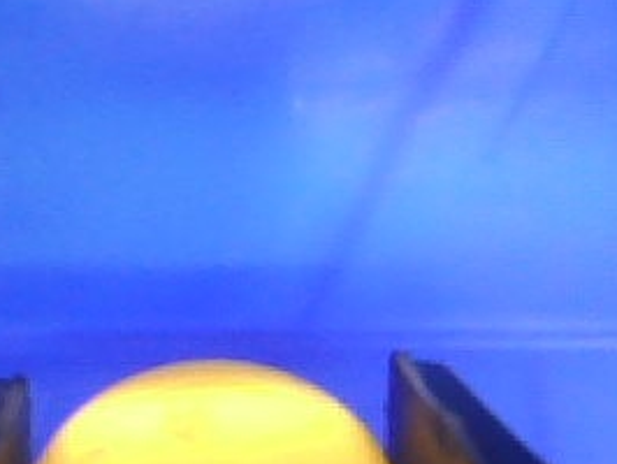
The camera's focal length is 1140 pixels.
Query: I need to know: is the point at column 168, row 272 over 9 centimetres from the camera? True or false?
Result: true
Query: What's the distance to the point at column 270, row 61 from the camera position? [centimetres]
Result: about 11.3 centimetres
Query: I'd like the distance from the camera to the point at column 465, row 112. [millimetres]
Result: about 127 millimetres
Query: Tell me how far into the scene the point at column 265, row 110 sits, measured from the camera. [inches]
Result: about 4.8 inches
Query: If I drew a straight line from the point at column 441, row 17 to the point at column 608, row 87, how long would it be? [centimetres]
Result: about 2.6 centimetres
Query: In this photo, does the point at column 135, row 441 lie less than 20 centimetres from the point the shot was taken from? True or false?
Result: true
